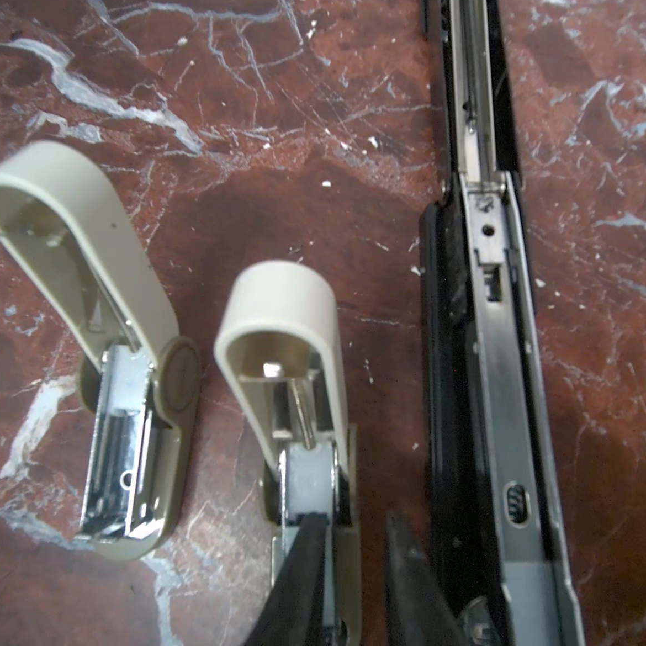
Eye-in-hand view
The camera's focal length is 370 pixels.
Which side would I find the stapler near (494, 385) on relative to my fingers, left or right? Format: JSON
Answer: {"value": "right"}
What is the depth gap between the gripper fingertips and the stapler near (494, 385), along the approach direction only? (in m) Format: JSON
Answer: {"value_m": 0.021}
